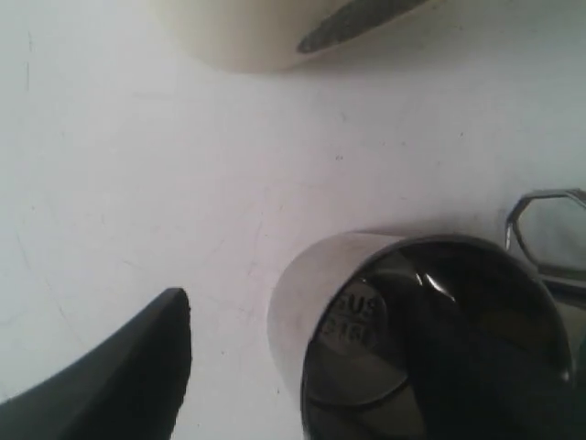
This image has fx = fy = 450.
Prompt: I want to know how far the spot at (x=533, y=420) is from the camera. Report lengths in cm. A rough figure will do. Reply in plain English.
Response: I'd say 6 cm.

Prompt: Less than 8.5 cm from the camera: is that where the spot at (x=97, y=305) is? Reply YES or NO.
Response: NO

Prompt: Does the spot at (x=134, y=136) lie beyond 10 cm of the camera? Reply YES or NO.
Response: YES

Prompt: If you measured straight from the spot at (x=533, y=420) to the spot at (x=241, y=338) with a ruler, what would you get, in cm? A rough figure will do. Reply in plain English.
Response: I'd say 15 cm.

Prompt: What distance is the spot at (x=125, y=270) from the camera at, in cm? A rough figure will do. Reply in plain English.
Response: Maybe 19 cm.

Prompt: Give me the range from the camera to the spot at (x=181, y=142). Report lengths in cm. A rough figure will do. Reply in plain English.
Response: Approximately 20 cm.

